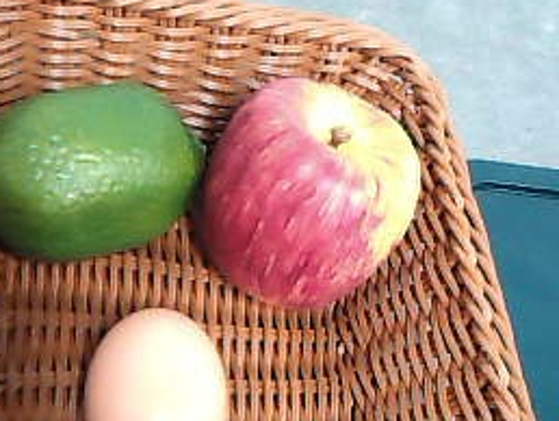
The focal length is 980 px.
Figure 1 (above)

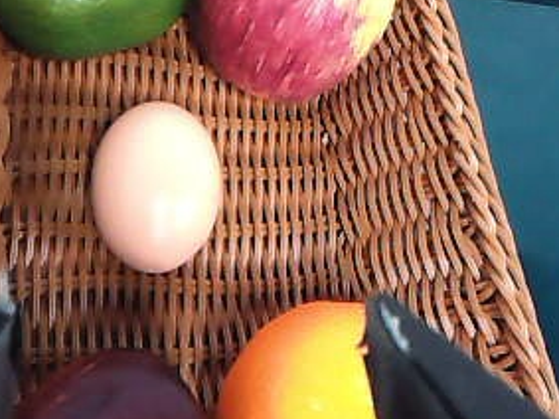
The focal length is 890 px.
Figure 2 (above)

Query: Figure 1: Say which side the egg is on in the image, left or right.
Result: Left.
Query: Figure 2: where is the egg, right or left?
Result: Left.
